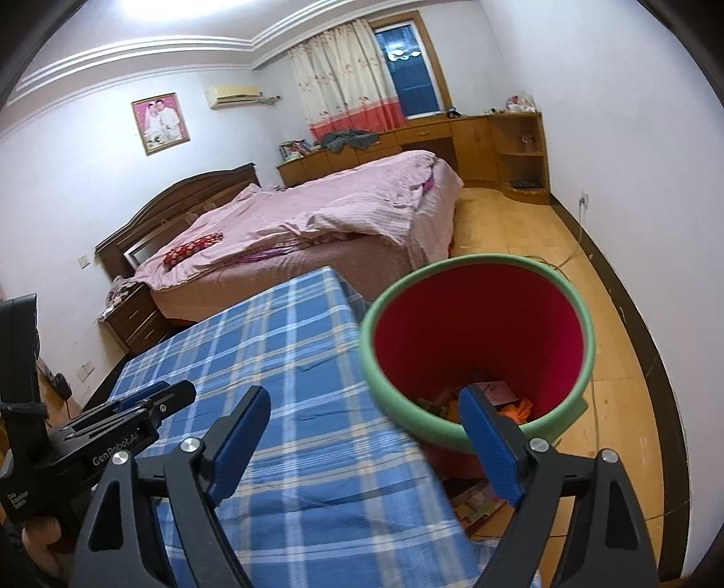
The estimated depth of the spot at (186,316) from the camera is 155 centimeters.
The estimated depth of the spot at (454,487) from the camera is 35 centimeters.
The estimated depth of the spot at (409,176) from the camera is 129 centimeters.
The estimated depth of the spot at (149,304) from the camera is 158 centimeters.
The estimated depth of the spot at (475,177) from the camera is 252 centimeters.
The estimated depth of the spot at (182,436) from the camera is 27 centimeters.
